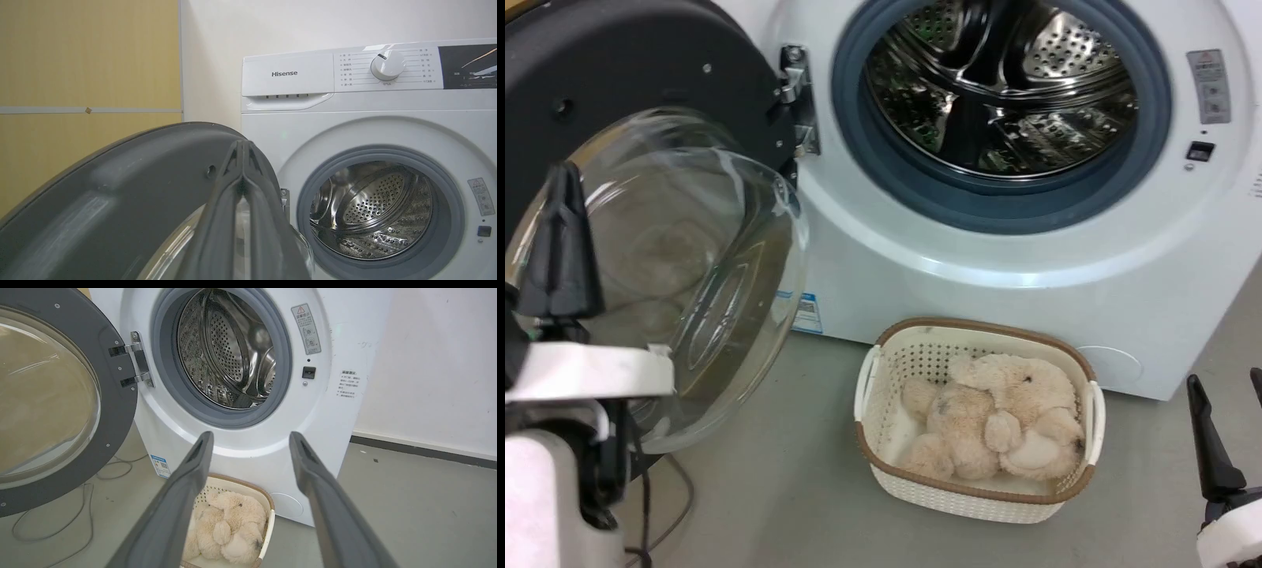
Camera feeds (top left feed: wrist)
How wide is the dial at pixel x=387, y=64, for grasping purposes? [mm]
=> The estimated width of the dial at pixel x=387, y=64 is 65 mm.
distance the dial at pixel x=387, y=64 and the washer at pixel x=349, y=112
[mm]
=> Measured point to point, the dial at pixel x=387, y=64 and the washer at pixel x=349, y=112 are 115 mm apart.
